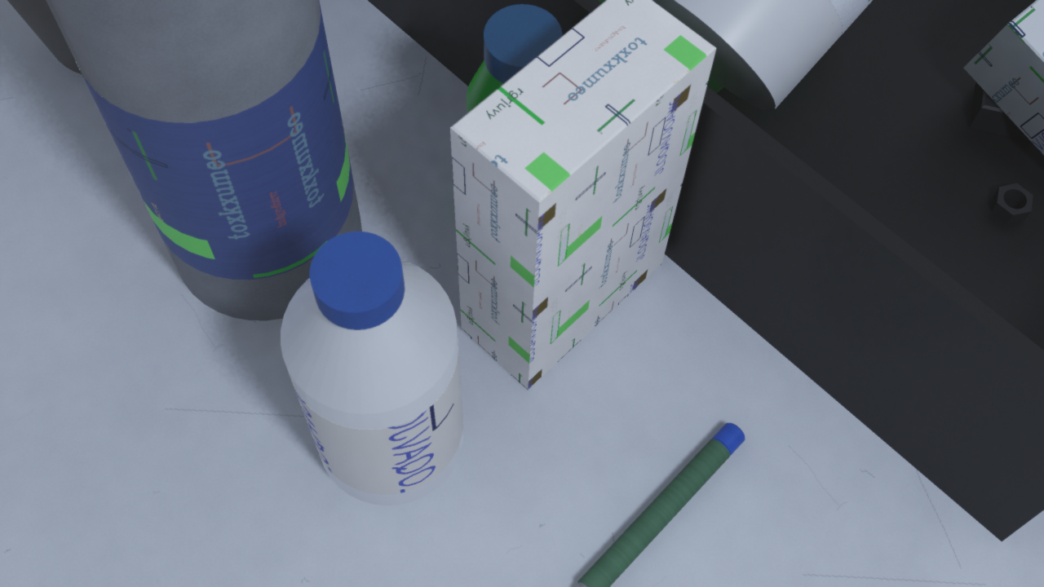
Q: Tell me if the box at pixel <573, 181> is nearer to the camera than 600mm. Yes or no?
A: yes
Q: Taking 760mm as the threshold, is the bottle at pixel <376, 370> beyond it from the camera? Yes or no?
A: no
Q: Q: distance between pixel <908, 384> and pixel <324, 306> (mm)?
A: 240mm
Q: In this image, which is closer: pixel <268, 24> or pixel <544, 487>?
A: pixel <268, 24>
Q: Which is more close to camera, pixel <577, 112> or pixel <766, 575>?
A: pixel <577, 112>
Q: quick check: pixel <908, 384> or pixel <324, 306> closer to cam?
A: pixel <324, 306>
